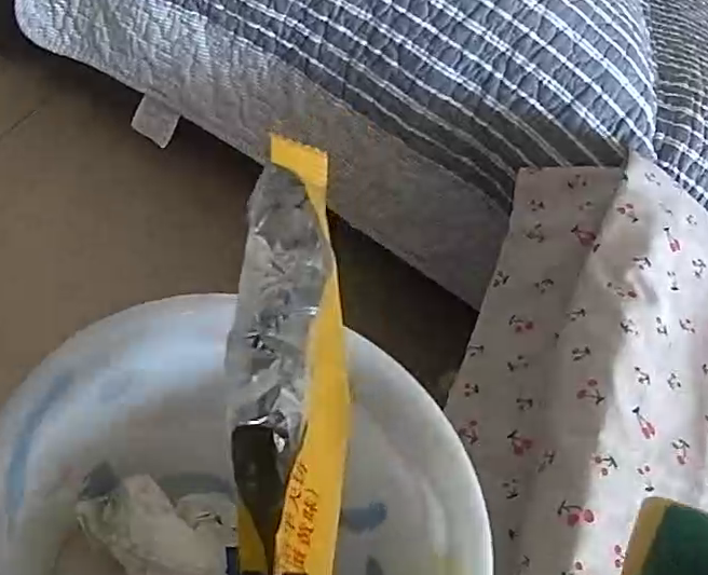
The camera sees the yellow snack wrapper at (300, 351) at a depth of 130 mm.
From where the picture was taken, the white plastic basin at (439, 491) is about 247 mm away.
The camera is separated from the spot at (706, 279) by 406 mm.
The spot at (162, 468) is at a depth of 326 mm.
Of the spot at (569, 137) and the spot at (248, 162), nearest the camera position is the spot at (569, 137).
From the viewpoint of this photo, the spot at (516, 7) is 442 mm away.
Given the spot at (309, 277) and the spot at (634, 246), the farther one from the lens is the spot at (634, 246).
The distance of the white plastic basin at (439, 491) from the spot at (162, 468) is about 156 mm.
